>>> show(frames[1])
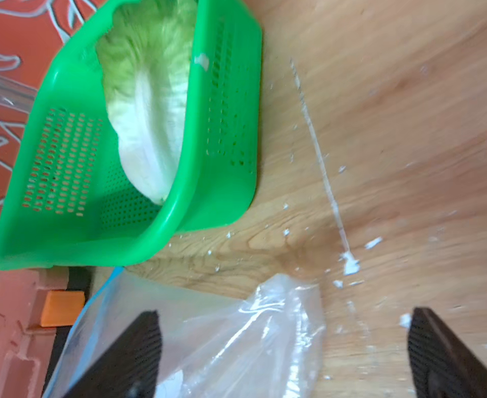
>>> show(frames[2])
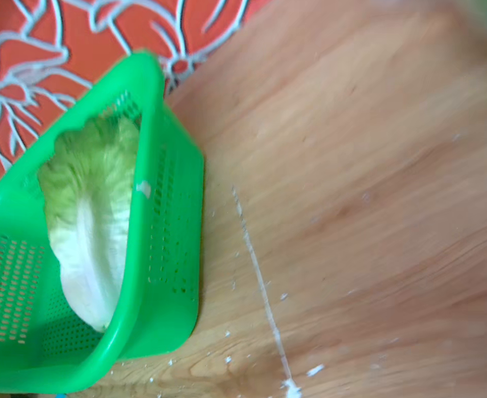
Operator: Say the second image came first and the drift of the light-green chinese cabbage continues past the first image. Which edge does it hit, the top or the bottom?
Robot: The top.
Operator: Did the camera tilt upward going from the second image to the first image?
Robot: No.
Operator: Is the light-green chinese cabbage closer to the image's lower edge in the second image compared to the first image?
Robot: Yes.
